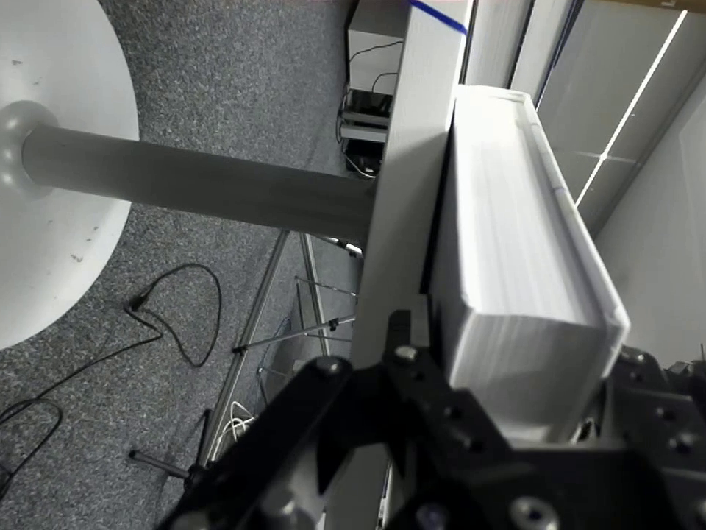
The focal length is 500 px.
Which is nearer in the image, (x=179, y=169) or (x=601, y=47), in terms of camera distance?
(x=179, y=169)

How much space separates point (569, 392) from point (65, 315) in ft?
3.88

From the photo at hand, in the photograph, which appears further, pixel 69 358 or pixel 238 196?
pixel 69 358

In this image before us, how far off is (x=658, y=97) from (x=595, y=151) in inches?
28.69

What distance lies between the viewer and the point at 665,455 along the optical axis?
0.08 m

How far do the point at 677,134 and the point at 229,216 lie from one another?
4.51m

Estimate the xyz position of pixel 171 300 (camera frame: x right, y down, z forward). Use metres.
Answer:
(-0.528, 0.105, 1.524)

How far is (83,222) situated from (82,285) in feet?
0.46

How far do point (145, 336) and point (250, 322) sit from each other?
30.06 inches

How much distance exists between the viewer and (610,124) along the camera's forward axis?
461.7 cm

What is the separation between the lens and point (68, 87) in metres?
0.96

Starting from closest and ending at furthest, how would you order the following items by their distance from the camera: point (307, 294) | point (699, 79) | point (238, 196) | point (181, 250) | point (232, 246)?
point (238, 196) < point (181, 250) < point (232, 246) < point (307, 294) < point (699, 79)

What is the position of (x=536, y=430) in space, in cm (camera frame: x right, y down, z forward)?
(4.8, 4.3, 12.7)

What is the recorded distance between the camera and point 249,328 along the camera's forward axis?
217.5 cm

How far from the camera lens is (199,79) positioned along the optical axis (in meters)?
1.46

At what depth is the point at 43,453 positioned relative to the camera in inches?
43.29

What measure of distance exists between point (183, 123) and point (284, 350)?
4.918 feet

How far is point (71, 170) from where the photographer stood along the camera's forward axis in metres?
0.86

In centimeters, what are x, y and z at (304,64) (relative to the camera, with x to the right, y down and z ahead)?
(-21.2, -90.2, 228.6)

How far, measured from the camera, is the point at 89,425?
123.8 centimetres

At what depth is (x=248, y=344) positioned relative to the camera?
85.98 inches

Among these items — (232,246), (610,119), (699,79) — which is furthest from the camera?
(610,119)

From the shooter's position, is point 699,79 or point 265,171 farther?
point 699,79
